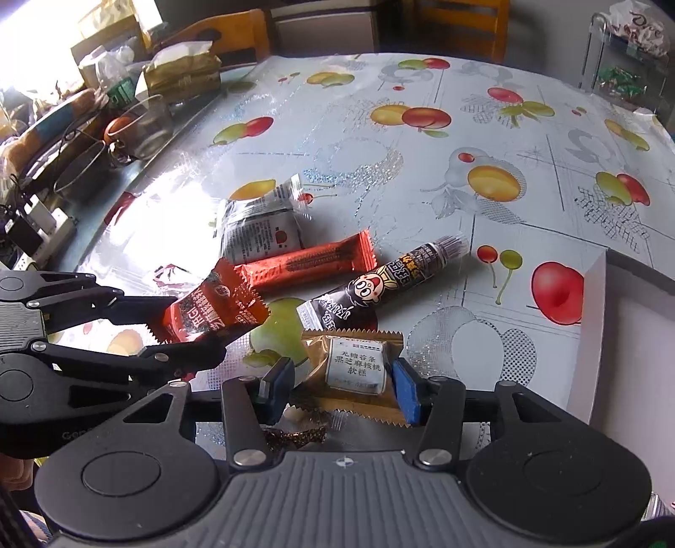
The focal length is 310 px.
Q1. Checking: how far is the surface at column 554, row 209 from my camera right now in millimeters?
A1. 240 mm.

Q2. So which is further, the surface at column 345, row 48 or the surface at column 355, row 334?
A2. The surface at column 345, row 48.

Q3. Quick check: how far is the surface at column 266, row 344 from the surface at column 554, row 209 in millimeters?
A3. 277 mm.

Q4. In terms of distance from the camera, does the surface at column 286, row 194 exceed the surface at column 266, row 344?
A4. Yes.

Q5. From where this photo was taken, how far away is the surface at column 549, row 213 in millimeters?
A5. 239 mm.

Q6. What is the distance between the camera and the surface at column 535, row 264 in millimeters?
A6. 216 mm.

